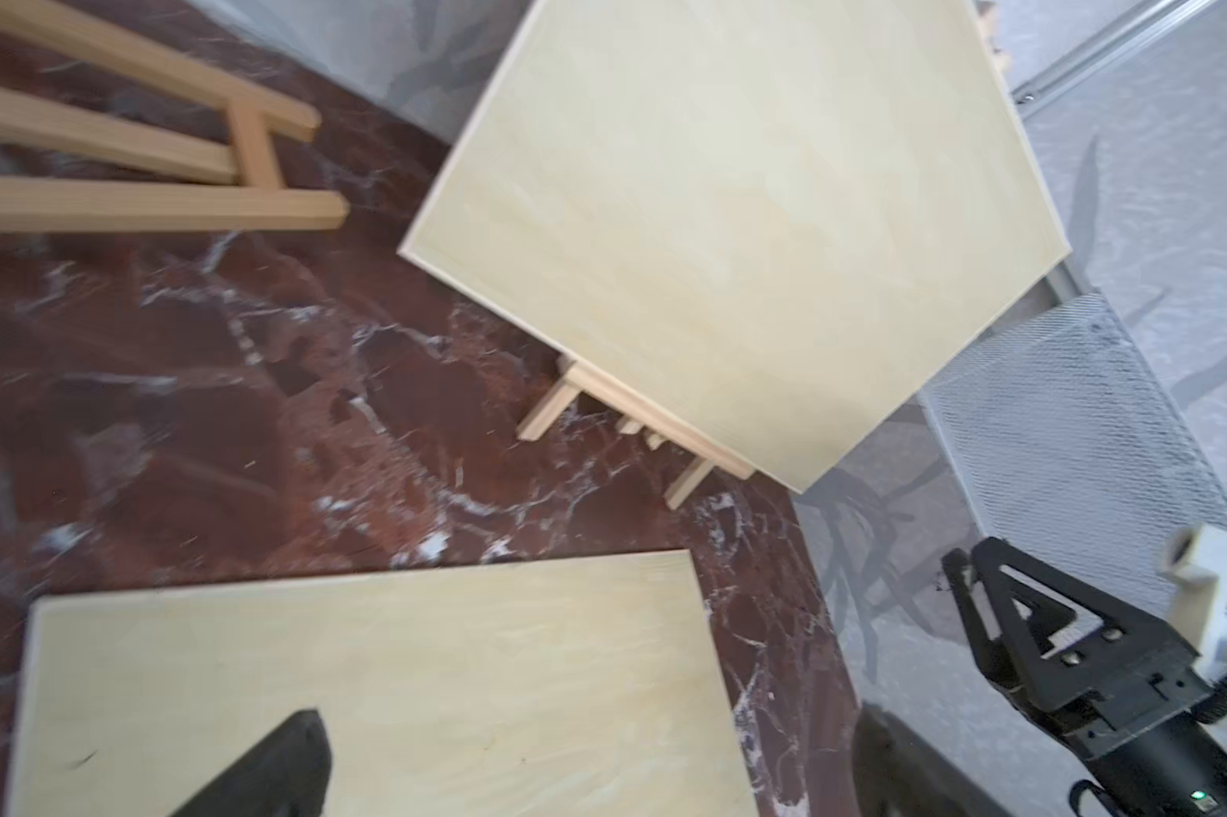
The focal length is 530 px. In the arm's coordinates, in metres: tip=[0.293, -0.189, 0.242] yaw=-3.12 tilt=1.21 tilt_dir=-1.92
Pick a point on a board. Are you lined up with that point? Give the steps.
Board: pixel (742, 195)
Where the gripper would land if it went straight down: (238, 782)
Offset right in the image ~ 0.137 m
Offset up in the image ~ 0.297 m
Image right, in the arm's axes = (cos(yaw), sin(yaw)) = (cos(-3.12), sin(-3.12)) = (-1.000, -0.022)
Image up, in the arm's axes = (-sin(yaw), cos(yaw)) = (0.022, -1.000)
Move = offset right * image right + offset up * image up = 0.137 * (-1.000, -0.022) + 0.297 * (0.022, -1.000) = (-0.130, -0.300) m
Goal = tip + move = (0.293, -0.189) + (-0.130, -0.300) = (0.163, -0.489) m
Length of the move = sqrt((-0.130)**2 + (-0.300)**2) = 0.327 m
Lined up (within 0.02 m)? 0.327 >= 0.02, so no
